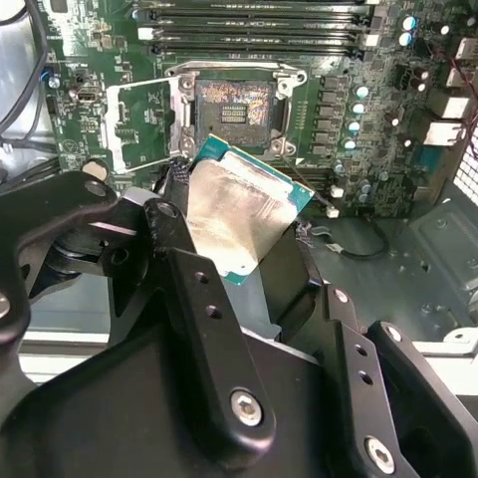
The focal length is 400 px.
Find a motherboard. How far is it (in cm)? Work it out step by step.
Pixel: (338, 92)
Opposite edges: (48, 108), (470, 108)
Apparent size = 470 - 48 = 422 px
Real size ≈ 30.3 cm
Depth = focal length * real size / apparent size = 400 * 30.3 / 422 = 28.7 cm
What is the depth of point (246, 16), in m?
0.261
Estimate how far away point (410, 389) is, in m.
0.096
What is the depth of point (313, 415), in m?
0.076
